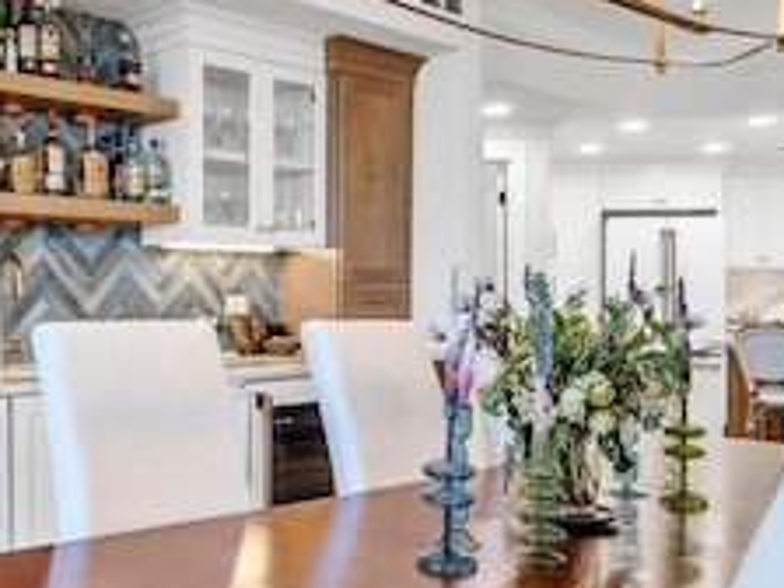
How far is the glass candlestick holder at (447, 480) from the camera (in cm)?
163.1
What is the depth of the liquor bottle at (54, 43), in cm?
372.4
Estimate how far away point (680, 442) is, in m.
2.205
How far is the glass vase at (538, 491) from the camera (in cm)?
171.2
